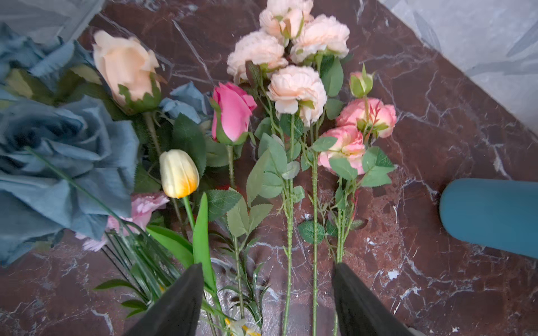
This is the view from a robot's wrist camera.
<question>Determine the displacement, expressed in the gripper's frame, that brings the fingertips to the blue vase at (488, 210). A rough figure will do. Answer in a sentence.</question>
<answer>In the gripper's frame, the offset from the fingertips to the blue vase at (488, 210) is 12 inches to the right, 3 inches down and 6 inches forward.</answer>
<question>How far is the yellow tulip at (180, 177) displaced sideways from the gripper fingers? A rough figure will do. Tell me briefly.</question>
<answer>Probably 3 inches to the left.</answer>
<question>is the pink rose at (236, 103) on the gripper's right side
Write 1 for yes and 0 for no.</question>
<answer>0</answer>
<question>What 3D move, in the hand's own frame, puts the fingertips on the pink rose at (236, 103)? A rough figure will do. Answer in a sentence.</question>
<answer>Go 1 inch to the left, 2 inches up and 5 inches forward.</answer>
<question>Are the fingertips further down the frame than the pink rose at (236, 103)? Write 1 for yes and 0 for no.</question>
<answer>1.</answer>
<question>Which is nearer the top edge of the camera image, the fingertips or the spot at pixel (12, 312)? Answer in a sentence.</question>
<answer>The fingertips are closer to the top edge than the spot at pixel (12, 312).</answer>
